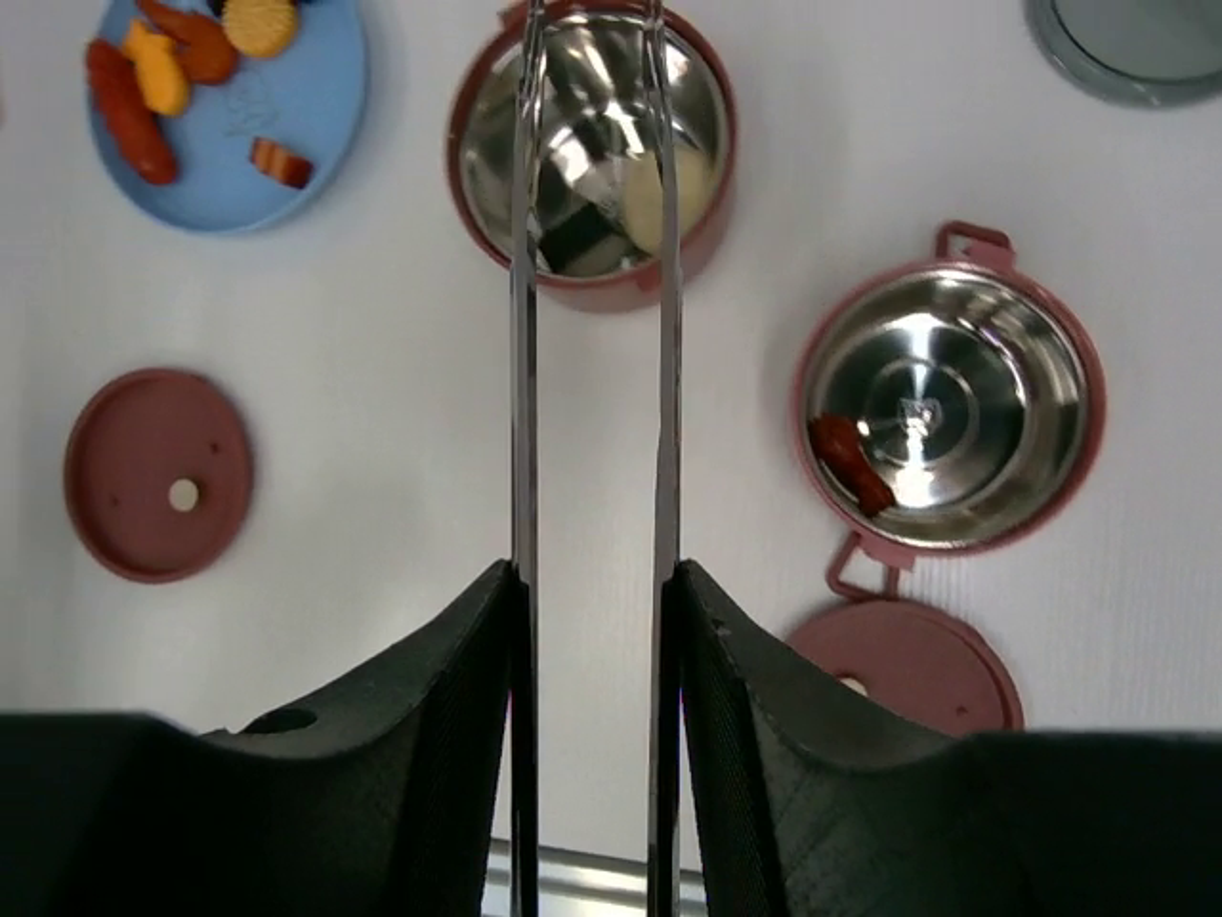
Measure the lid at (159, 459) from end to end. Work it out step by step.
True span ≈ 14.2 cm
Endpoints: (159, 369), (159, 581)
Apparent span = 581 − 369 = 212 px
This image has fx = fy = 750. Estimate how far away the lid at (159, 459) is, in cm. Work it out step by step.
Depth = focal length × true span / apparent span = 750 × 14.2 / 212 = 50.2 cm
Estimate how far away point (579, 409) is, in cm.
45.6
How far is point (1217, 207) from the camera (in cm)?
39.6
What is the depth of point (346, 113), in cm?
47.7
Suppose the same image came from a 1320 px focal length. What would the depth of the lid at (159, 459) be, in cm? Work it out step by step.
Depth = focal length × true span / apparent span = 1320 × 14.2 / 212 = 88.4 cm
